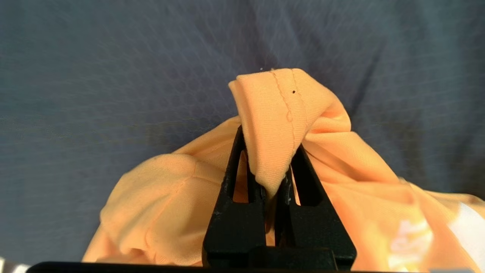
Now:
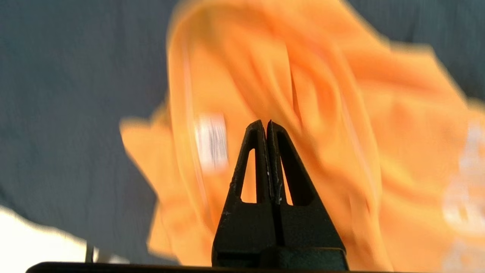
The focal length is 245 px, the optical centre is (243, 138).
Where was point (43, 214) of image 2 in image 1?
out of view
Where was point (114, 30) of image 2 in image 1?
[30, 23]
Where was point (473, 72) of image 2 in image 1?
[417, 128]
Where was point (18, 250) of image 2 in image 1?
out of view
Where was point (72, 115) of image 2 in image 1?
out of view
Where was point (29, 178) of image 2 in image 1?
out of view
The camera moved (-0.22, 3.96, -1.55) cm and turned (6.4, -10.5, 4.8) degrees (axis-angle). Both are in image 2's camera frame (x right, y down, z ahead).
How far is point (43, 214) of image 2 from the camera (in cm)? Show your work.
Match in image 1: out of view, so can't triangulate
Depth by eye: about 21.7 cm
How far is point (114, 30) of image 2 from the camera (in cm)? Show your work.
Match in image 1: (30, 23)
Lens distortion: small
Without the rotation = (30, 23) rotated by (-6.4, 10.5, -4.8) degrees = (99, 80)
Parallax in y = 80 - 30 = 50 px
Pixels from centre = 80 - 138 = -58 px
Depth = (focal length * move down - pixels from centre * move ahead) / parallax = (245 * 3.96 - (-58) * (-1.55)) / 50 = (970.2 - 89.9) / 50 = 880.3 / 50 = 17.6 cm
